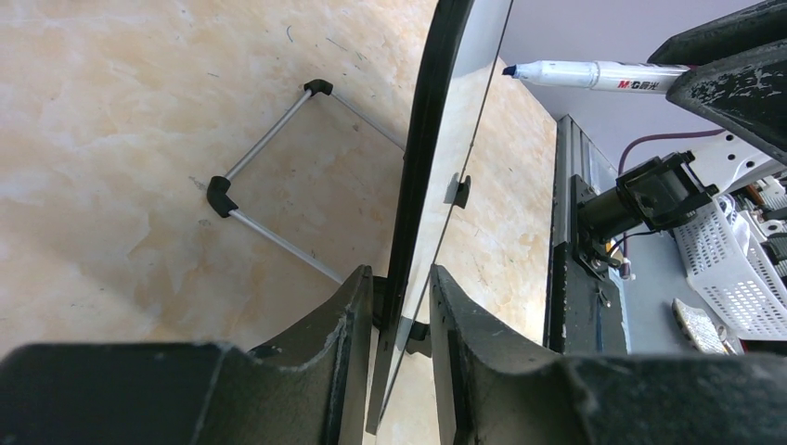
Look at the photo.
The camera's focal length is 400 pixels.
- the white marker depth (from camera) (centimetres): 13.7
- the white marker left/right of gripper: right
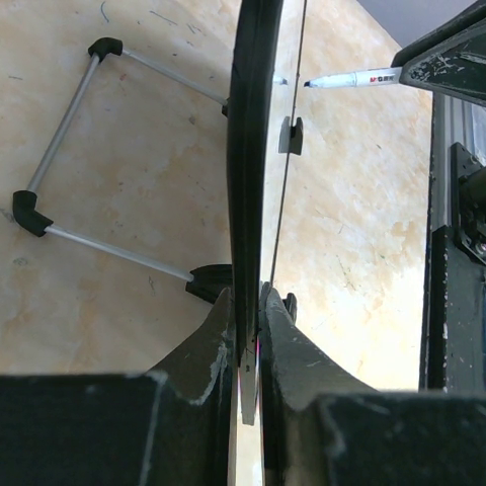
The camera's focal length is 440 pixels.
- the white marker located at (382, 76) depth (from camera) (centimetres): 27.3
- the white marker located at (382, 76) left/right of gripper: right
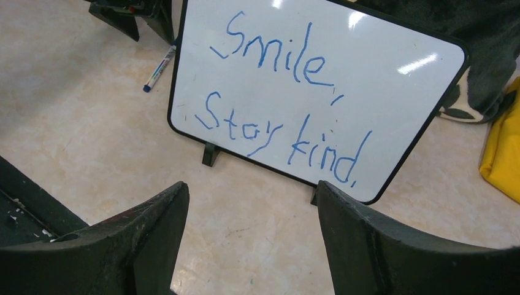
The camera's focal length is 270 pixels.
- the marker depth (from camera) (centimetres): 42.8
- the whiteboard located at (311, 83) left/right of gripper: right
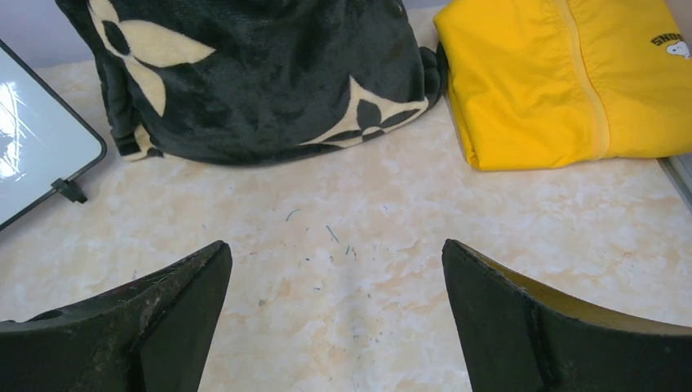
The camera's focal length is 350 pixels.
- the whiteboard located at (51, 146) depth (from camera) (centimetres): 41.4
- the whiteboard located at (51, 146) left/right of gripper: left
